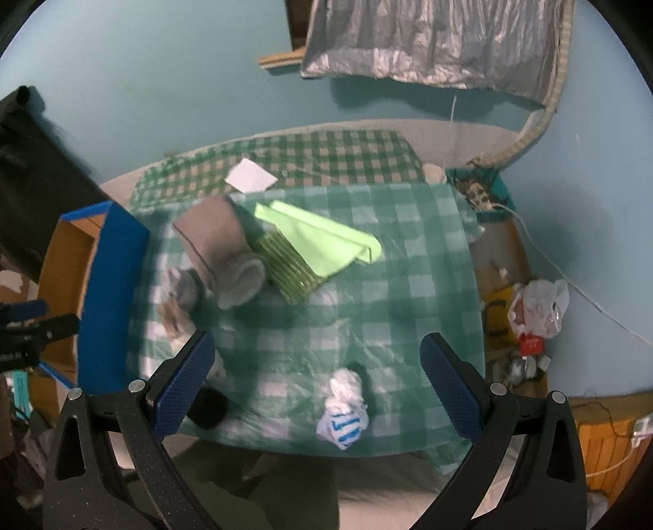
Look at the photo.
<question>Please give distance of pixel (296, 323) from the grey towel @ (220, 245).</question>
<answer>From pixel (296, 323) to the grey towel @ (220, 245) it is 13.8 centimeters.</answer>
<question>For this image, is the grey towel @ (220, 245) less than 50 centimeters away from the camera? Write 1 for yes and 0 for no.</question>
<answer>1</answer>
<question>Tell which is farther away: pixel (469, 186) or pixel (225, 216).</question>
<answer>Comparing pixel (469, 186) with pixel (225, 216), the object at greater depth is pixel (469, 186).</answer>
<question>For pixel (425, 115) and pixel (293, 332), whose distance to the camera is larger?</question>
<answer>Comparing pixel (425, 115) with pixel (293, 332), the object at greater depth is pixel (425, 115).</answer>
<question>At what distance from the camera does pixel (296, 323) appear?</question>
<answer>The distance from the camera to pixel (296, 323) is 31.4 centimeters.</answer>
